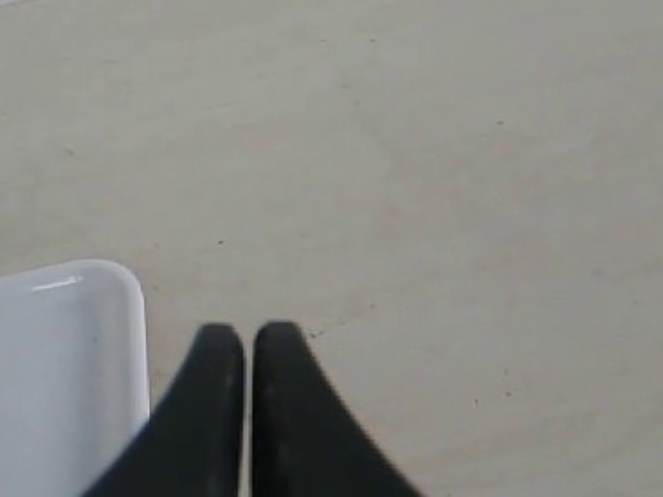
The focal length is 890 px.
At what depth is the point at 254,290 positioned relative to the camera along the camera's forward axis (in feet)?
1.22

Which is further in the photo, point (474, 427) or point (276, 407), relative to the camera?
point (474, 427)

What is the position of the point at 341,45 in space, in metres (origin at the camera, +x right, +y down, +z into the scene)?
(0.006, -0.119, 0.515)

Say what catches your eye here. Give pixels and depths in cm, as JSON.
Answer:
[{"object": "tray", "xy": [119, 292], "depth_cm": 38.2}]

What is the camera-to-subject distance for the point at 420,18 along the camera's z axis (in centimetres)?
52.7

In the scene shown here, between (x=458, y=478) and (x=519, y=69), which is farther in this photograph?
(x=519, y=69)

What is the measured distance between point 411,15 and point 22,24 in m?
0.27

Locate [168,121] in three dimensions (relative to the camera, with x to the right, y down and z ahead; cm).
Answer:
(-8.9, -6.9, 47.9)

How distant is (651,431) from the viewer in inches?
12.02

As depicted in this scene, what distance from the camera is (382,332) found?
34.8 cm

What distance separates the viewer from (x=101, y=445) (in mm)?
324

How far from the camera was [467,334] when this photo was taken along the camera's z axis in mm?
343

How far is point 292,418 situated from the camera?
3.62 inches

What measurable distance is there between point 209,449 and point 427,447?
0.763ft

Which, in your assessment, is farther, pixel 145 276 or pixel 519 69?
pixel 519 69

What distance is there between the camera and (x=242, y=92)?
1.609 feet

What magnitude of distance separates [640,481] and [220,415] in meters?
0.23

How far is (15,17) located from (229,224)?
0.31 m
